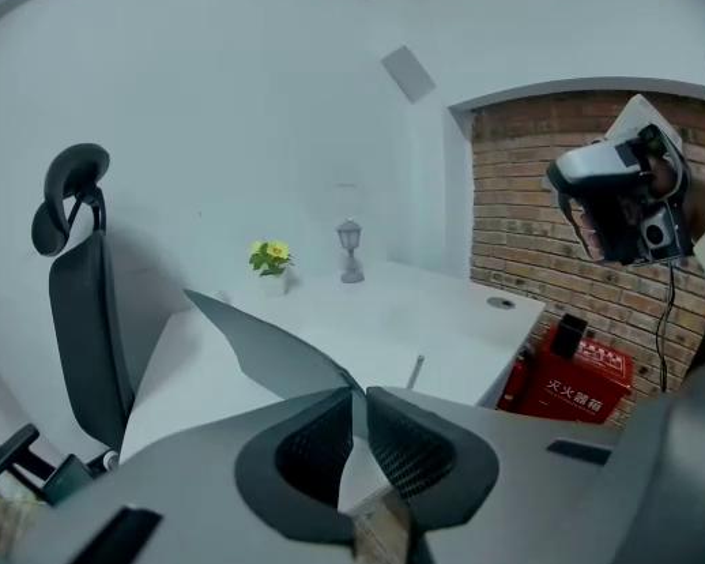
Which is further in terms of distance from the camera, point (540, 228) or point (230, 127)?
point (540, 228)

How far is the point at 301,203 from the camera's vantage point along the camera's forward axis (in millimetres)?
608

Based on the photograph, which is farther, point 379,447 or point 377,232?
point 377,232

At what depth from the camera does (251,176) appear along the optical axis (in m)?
0.51

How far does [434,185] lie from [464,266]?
404 millimetres

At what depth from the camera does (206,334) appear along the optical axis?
372 mm

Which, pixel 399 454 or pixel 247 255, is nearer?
pixel 399 454

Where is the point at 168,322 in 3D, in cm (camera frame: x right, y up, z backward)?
(-48.0, -10.1, -42.5)

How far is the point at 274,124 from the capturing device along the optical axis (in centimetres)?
49.9

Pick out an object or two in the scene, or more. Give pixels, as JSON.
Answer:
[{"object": "cover", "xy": [266, 345]}]

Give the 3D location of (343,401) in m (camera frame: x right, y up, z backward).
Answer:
(-0.004, -0.058, -0.092)

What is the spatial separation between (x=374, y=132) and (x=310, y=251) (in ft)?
1.68

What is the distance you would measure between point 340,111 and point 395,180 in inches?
13.10

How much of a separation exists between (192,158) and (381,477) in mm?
718

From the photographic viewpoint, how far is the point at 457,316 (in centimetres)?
38.1

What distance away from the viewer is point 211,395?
0.22m

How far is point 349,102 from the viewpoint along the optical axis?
23.43 inches

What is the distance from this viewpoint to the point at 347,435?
0.305ft
